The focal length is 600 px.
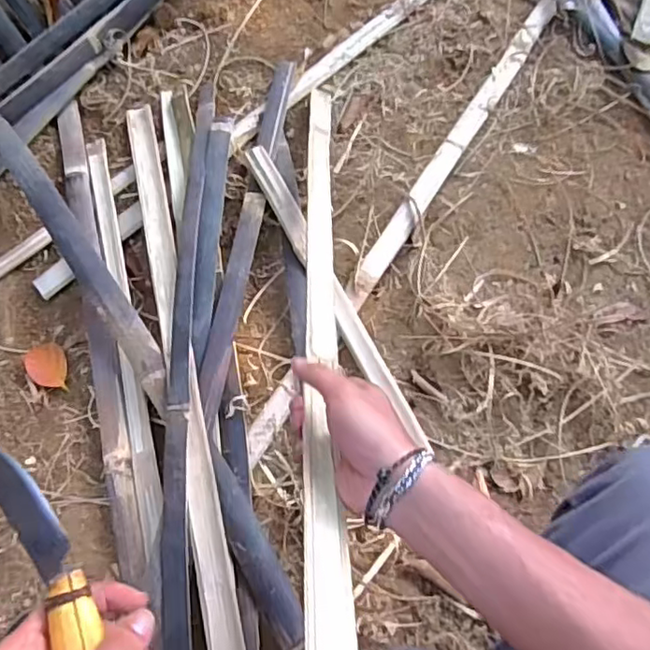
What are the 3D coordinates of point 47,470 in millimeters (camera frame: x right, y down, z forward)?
(-358, 184, 747)

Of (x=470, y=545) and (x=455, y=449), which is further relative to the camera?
(x=455, y=449)

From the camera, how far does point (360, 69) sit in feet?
3.27

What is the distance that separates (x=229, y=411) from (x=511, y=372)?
35.4cm

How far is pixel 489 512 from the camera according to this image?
37.5 centimetres

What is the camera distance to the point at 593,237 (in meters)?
0.89

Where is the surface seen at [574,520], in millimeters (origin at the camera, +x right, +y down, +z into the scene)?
(160, 126, 422)

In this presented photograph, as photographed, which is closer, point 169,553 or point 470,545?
point 470,545

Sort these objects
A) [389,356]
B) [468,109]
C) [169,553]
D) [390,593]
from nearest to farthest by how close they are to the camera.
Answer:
[169,553] → [390,593] → [389,356] → [468,109]

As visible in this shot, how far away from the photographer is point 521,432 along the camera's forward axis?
0.77m

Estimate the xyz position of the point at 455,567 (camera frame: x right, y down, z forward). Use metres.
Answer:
(0.074, 0.141, 0.374)

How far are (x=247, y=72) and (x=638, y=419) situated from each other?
77.2cm

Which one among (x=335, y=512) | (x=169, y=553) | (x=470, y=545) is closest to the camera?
(x=470, y=545)

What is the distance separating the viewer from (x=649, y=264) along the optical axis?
887 mm

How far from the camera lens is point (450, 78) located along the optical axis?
1.00 meters

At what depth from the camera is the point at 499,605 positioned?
36.2 cm

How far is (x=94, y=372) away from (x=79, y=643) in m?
0.52

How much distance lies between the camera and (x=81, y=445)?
0.76 m

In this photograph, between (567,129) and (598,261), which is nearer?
(598,261)

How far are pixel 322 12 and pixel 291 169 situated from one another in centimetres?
36.2

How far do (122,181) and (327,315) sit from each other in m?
0.51

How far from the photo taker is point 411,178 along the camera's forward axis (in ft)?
2.96

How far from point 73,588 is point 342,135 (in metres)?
0.80
